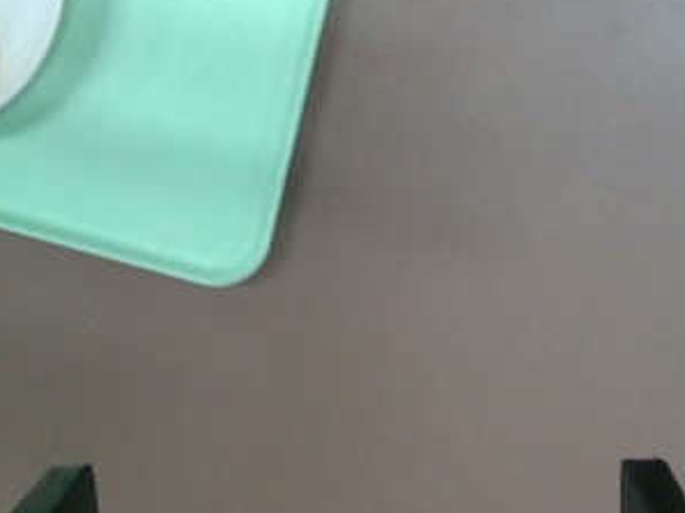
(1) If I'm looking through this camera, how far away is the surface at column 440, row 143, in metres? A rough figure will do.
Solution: Looks like 0.51 m.
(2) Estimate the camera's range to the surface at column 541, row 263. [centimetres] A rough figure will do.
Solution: The depth is 52 cm.
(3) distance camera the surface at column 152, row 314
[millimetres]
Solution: 562 mm from the camera.
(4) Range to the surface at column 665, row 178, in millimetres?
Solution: I'd estimate 491 mm.
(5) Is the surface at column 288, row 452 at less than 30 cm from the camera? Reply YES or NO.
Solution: NO
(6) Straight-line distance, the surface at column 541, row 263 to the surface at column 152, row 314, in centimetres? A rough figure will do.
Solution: About 24 cm apart.
